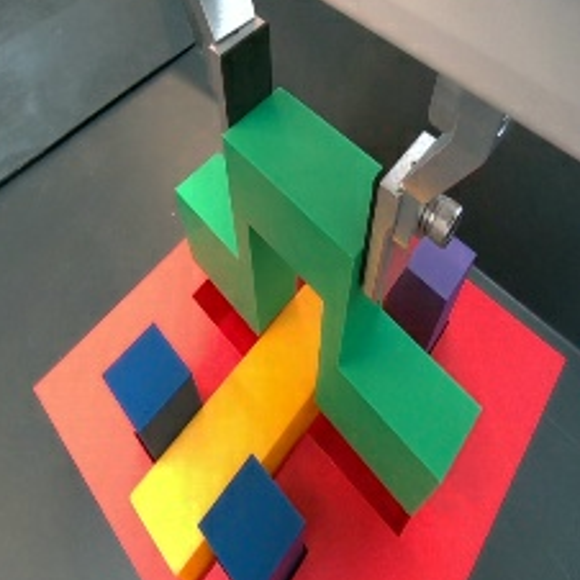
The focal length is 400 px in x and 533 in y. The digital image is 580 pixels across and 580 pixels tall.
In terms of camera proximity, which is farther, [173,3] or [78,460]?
[173,3]

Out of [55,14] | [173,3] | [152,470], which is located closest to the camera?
[152,470]

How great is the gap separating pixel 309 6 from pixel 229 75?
0.26 meters

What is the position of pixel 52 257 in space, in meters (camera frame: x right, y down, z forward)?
(-0.208, -0.021, 0.348)

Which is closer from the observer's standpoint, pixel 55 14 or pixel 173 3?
pixel 55 14

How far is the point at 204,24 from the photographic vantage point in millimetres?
132

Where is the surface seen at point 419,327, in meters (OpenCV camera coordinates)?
(0.072, 0.016, 0.222)

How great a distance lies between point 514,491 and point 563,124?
25.5 cm

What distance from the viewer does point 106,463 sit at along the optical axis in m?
0.22

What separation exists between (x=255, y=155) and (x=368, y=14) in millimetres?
71

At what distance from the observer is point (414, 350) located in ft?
0.56

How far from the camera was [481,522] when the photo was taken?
0.20 m

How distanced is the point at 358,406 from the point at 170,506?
93mm

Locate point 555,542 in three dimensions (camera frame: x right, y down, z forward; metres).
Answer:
(0.166, 0.119, 0.249)

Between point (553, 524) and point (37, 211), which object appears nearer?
point (553, 524)

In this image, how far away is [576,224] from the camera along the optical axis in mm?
270

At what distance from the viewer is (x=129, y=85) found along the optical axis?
0.44 metres

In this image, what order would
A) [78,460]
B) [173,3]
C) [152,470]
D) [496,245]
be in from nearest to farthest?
[152,470], [78,460], [496,245], [173,3]

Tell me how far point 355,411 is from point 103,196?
0.31 metres

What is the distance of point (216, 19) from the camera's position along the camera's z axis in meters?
0.13

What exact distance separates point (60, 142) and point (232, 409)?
34.1cm

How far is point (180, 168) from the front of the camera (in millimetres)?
393

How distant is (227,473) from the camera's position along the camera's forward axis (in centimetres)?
18.9
